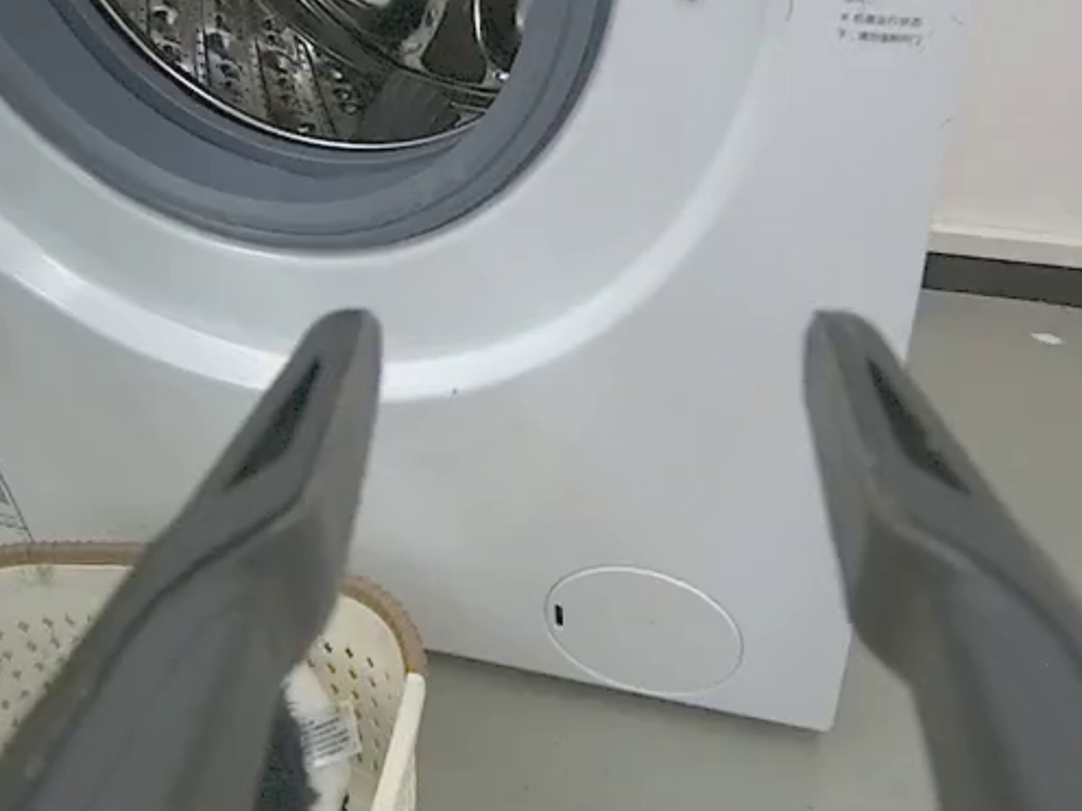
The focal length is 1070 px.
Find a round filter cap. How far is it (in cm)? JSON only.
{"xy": [640, 631], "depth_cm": 60.9}
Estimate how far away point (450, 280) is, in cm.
52.2
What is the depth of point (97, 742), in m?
0.067
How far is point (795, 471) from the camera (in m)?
0.512
